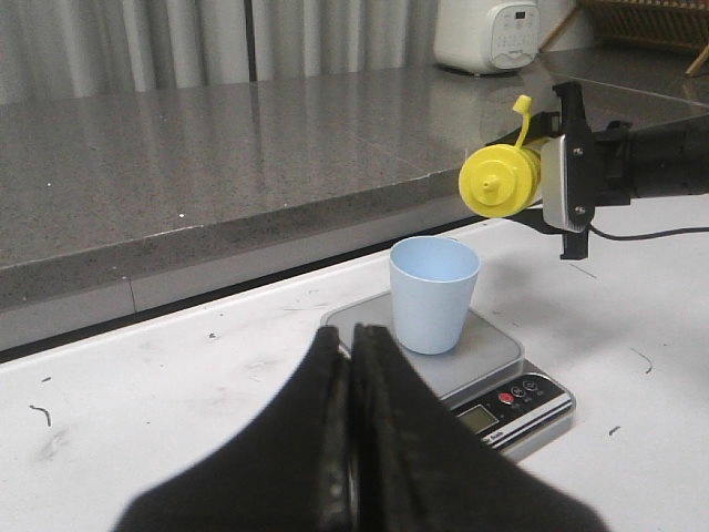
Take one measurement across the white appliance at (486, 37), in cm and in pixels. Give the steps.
Real size ≈ 23.9 cm
Edge pixels: (434, 37), (540, 37)
Size in pixels = 540 − 434 = 106 px
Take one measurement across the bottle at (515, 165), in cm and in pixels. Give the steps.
Real size ≈ 5.2 cm
Edge pixels: (491, 145), (539, 186)
Size in pixels = √((539 − 491)² + (186 − 145)²) = 63 px
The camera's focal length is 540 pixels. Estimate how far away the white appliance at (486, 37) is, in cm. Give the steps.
Depth = focal length × real size / size in pixels = 540 × 23.9 / 106 = 121.8 cm
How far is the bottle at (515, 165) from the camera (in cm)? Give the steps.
Depth = focal length × real size / size in pixels = 540 × 5.2 / 63 = 44.6 cm
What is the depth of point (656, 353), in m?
0.54
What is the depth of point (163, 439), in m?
0.44
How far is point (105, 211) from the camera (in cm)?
58.5
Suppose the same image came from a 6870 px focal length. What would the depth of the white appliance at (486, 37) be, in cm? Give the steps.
Depth = focal length × real size / size in pixels = 6870 × 23.9 / 106 = 1549.0 cm
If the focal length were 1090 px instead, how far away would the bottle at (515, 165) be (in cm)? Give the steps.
Depth = focal length × real size / size in pixels = 1090 × 5.2 / 63 = 90.0 cm
